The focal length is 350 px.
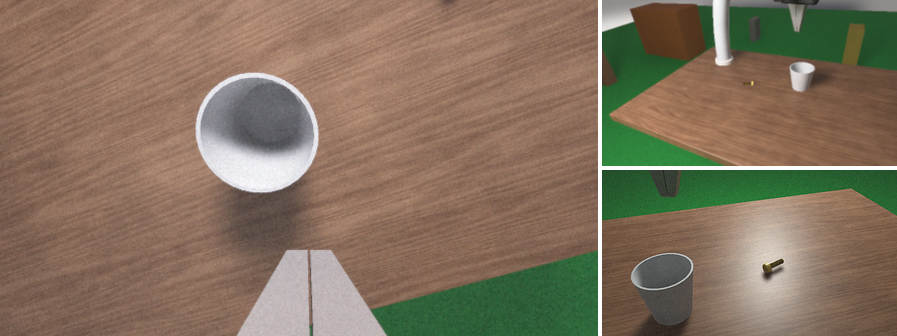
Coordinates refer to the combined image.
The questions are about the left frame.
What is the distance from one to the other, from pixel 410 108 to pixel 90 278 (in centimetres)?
39.7

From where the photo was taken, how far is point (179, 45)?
30.9 centimetres

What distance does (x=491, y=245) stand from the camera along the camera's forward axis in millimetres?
363

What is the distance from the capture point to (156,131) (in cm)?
33.8

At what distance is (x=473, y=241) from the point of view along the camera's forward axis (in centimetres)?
36.2

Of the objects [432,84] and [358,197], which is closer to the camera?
[432,84]

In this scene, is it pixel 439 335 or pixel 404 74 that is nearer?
pixel 404 74

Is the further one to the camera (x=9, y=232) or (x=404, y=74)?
(x=9, y=232)

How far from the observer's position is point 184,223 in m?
0.37

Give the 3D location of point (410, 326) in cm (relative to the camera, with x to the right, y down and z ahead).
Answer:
(41.0, 59.0, 131.3)

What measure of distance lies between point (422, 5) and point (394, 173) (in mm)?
148

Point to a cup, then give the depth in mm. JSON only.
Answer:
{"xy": [257, 133], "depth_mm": 330}

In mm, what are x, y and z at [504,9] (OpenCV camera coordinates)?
(166, -128, 287)

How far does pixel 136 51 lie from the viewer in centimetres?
31.3

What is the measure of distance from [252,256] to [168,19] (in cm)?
24.7

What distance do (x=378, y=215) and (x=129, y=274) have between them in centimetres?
28.7

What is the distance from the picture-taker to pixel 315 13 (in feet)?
0.97

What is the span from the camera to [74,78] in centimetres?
32.5
